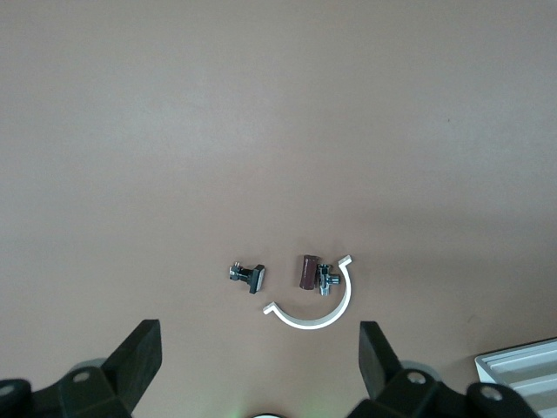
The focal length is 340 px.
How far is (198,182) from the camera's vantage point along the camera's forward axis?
25.36 inches

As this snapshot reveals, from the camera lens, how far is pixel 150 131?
0.63 metres

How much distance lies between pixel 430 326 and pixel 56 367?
2.593ft

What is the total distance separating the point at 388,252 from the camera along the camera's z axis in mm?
644

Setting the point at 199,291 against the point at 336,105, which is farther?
the point at 199,291

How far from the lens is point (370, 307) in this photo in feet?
2.17

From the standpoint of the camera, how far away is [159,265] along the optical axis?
674 mm

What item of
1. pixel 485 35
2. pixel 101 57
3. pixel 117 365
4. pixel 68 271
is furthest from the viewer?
pixel 68 271

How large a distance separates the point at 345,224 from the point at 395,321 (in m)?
0.22

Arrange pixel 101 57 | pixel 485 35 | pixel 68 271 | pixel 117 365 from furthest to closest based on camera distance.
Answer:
pixel 68 271, pixel 101 57, pixel 485 35, pixel 117 365

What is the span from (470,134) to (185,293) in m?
0.62

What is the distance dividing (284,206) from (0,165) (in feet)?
1.86

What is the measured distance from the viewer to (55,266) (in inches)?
27.03

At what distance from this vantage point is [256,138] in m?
0.62

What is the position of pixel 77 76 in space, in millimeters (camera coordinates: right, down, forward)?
(-382, -255, 625)

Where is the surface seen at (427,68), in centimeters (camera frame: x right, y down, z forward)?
(25.8, -25.4, 59.0)

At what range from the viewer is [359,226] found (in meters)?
0.64

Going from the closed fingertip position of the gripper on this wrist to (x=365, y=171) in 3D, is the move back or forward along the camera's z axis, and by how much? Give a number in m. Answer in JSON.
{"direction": "forward", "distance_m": 0.460}

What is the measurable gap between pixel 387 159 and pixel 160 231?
1.494ft

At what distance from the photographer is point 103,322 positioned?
70.0 cm

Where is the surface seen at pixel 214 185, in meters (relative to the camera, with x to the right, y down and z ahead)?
(-0.127, -0.053, 0.643)

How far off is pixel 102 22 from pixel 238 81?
0.27 m

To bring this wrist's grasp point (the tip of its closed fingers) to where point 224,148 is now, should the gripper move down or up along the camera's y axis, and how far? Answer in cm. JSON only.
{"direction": "up", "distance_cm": 18.2}

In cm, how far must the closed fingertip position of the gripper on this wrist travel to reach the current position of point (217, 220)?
50.5

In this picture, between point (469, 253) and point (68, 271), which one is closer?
point (469, 253)

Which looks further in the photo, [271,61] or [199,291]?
[199,291]

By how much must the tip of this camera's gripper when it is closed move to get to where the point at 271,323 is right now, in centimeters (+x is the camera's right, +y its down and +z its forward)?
(-1.0, 16.1, 51.5)
